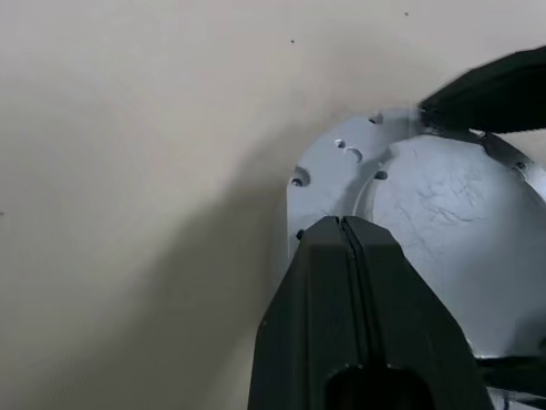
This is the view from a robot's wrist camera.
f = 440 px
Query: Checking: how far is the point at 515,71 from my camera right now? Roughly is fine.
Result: 0.11 meters
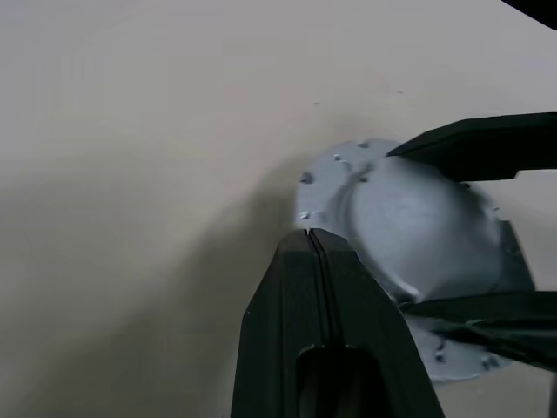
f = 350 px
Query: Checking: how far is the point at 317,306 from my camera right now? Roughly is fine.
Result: 0.06 meters
